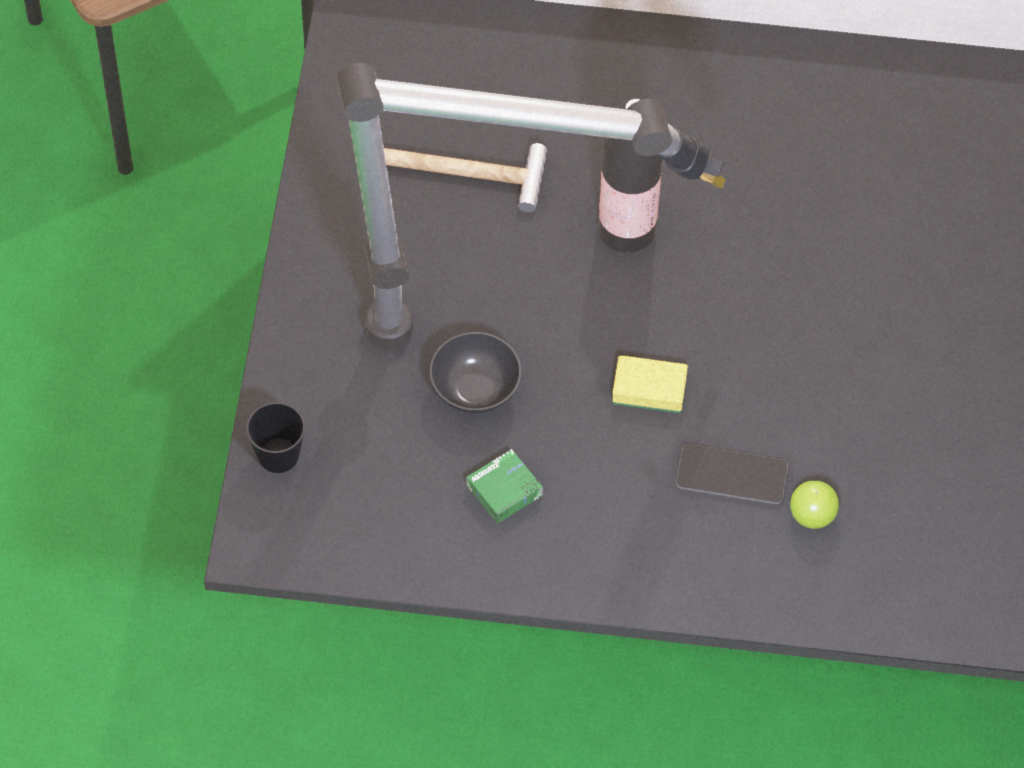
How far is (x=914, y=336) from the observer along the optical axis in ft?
15.638

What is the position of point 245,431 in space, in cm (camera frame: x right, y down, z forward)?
(-38.9, 6.9, 466.8)

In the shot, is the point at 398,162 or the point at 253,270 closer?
the point at 398,162

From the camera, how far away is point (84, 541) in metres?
5.319

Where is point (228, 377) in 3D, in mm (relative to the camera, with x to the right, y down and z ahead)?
(-486, -11, 5486)

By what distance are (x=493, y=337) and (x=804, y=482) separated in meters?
0.502

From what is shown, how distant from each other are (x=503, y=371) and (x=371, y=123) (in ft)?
1.880

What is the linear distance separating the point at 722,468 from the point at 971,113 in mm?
763

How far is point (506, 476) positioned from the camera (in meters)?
4.603

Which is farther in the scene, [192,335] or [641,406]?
[192,335]

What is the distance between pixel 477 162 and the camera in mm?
4891

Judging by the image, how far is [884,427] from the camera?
4.685m

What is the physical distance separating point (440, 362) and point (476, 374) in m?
0.059

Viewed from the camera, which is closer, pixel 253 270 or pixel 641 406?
pixel 641 406

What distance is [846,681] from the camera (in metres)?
5.203

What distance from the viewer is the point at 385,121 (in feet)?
16.265

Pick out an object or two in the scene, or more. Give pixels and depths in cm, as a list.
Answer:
- cup [276, 435]: 465.2 cm
- sponge [649, 384]: 467.9 cm

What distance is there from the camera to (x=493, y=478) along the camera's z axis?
4601mm
